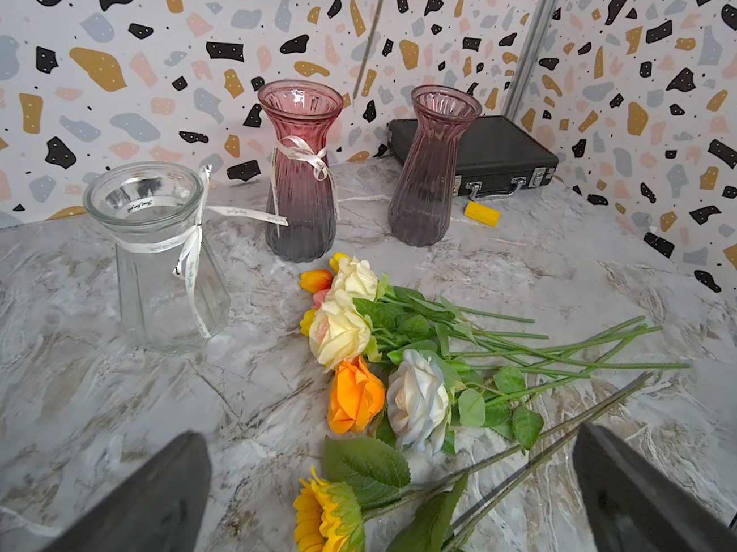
> Give the along-axis distance from the fingertip plane to the ribboned pink vase. I need it in centimeters.
In the gripper's forward direction, the gap from the tips to the ribboned pink vase measures 38.6 centimetres.
> Test item: indicate whether the ribboned pink vase is located left or right of the gripper.
To reach the ribboned pink vase, the hand has to go left.
